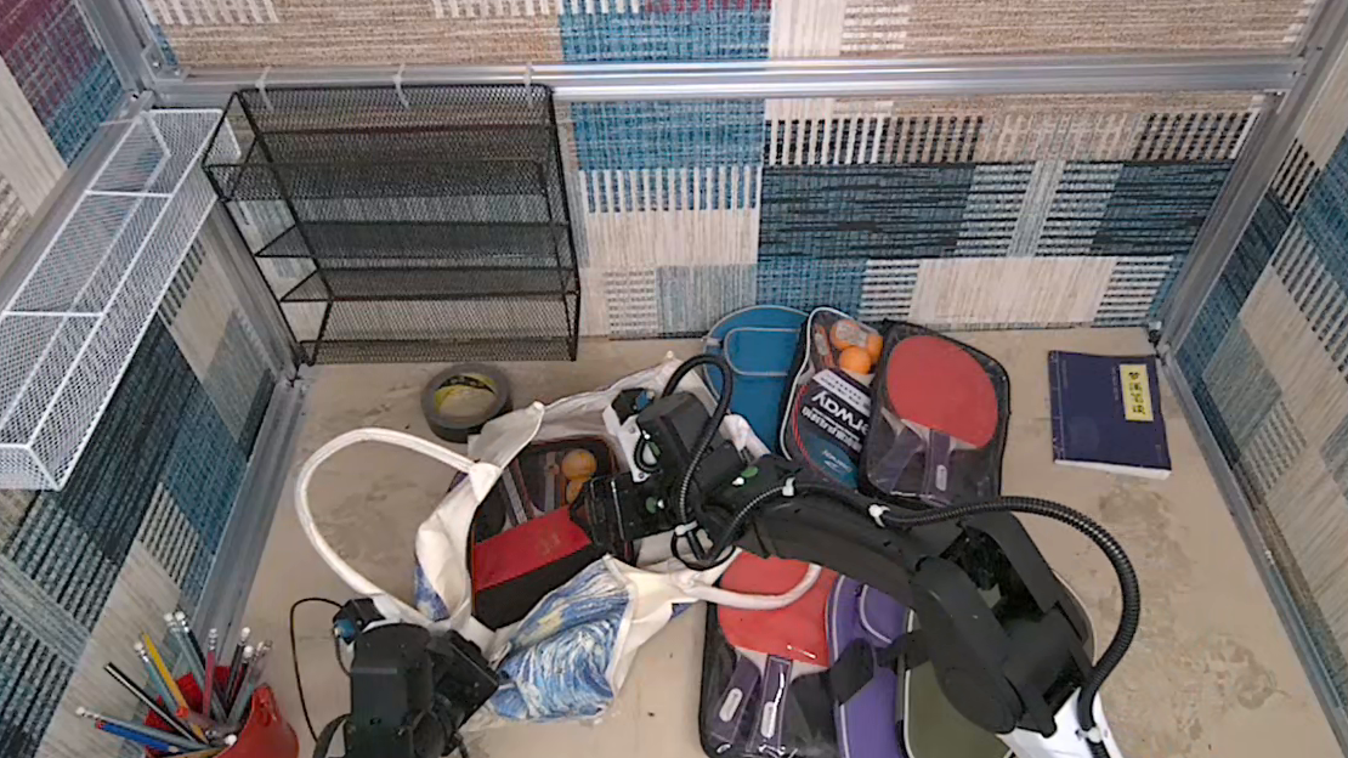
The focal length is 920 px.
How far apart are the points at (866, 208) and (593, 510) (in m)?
0.513
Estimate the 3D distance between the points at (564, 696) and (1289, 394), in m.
0.856
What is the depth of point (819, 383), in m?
1.090
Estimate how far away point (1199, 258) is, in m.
1.152
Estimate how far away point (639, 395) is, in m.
0.919
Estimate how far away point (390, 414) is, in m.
1.166
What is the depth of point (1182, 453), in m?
1.112
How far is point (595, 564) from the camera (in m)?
0.877
